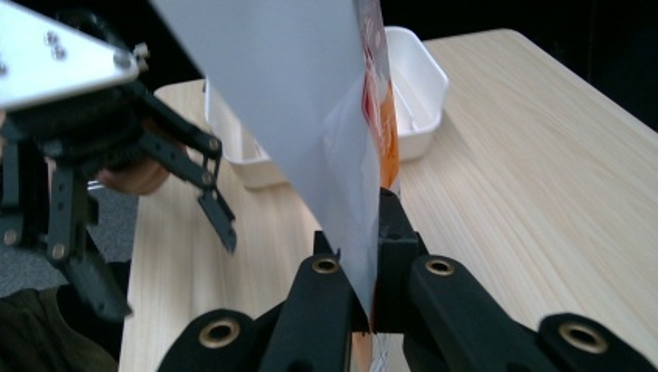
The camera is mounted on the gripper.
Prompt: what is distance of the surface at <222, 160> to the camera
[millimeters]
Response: 394 mm

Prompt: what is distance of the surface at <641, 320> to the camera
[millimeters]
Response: 266 mm

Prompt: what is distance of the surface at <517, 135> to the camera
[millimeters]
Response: 406 mm

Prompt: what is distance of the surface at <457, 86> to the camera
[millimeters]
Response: 474 mm

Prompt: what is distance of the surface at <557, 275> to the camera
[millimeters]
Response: 292 mm

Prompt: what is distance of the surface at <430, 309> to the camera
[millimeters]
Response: 62 mm

